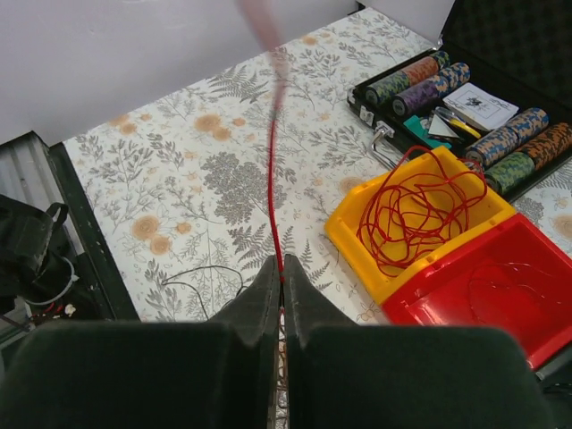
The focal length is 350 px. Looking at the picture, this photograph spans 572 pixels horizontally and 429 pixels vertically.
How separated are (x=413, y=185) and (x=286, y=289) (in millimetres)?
391

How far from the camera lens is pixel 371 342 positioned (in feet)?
0.108

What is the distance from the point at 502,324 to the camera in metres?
0.393

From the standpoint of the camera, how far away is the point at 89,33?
0.563 m

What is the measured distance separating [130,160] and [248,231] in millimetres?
249

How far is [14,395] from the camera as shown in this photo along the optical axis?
0.030 m

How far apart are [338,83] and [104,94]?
1.421 ft

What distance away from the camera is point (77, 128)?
25.78 inches

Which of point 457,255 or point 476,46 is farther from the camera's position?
point 476,46

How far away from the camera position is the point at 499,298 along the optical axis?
0.410 metres

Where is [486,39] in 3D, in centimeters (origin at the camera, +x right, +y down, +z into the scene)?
(33.0, -29.4, 57.1)

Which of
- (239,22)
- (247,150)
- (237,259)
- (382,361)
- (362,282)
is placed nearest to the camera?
(382,361)

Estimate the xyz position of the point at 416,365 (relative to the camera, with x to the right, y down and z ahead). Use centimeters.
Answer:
(1.2, 1.3, 3.1)

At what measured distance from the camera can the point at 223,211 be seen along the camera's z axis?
504 mm

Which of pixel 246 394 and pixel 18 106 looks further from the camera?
pixel 18 106

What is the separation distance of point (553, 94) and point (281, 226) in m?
0.458

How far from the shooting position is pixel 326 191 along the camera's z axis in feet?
1.683
